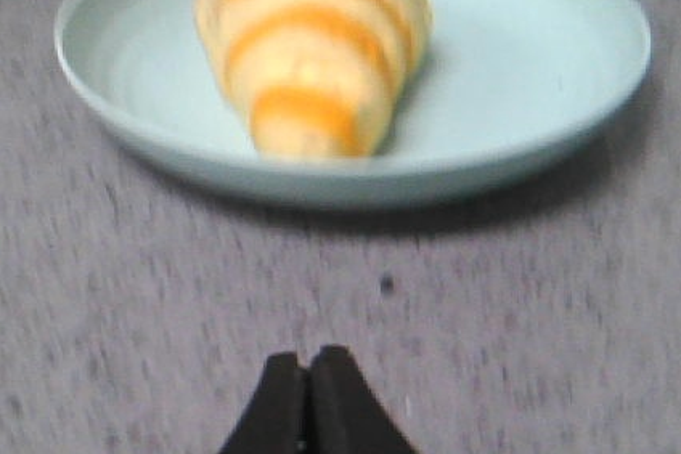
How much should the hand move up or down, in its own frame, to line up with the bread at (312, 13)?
up 39 mm
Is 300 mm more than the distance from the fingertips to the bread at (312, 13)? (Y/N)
Y
